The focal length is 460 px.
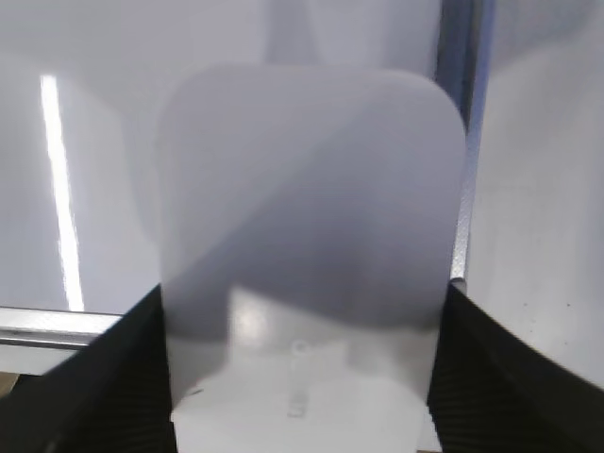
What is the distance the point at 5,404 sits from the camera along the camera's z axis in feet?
0.223

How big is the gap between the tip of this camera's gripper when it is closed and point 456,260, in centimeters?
9.3

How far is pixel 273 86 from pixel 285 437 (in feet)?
0.264

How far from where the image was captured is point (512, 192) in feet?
0.624

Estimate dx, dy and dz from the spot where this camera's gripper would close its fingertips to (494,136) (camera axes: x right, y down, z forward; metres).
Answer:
(0.076, -0.054, 0.063)

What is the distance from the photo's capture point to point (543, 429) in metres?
0.062

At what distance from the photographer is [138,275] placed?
8.44 inches

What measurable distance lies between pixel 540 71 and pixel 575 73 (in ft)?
0.042

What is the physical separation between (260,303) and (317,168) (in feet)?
0.104

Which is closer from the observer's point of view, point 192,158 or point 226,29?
point 192,158

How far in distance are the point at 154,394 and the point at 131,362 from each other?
1.5 cm

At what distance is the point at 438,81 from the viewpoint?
0.576ft

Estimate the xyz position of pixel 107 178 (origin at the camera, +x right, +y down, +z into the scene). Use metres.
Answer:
(-0.086, -0.013, 0.204)

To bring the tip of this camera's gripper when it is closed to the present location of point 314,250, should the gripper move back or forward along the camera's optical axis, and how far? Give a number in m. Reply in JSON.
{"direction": "back", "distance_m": 0.025}

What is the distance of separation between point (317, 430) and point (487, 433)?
44 millimetres

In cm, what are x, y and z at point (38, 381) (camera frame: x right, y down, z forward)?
(-4.3, 2.8, 7.5)

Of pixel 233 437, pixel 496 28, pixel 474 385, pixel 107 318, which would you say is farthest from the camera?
pixel 107 318

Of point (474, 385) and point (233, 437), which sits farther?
point (233, 437)

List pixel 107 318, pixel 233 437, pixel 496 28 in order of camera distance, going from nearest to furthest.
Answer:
pixel 233 437 < pixel 496 28 < pixel 107 318

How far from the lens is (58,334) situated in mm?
218

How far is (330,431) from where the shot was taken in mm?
110

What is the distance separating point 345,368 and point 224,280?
3.4 cm

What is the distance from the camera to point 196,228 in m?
0.095

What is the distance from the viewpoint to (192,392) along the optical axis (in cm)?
10.6

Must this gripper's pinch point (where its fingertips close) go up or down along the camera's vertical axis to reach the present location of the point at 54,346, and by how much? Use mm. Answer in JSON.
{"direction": "down", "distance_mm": 39}

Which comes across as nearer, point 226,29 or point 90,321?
point 226,29

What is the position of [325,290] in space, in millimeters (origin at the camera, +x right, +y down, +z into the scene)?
(4, 17, 99)
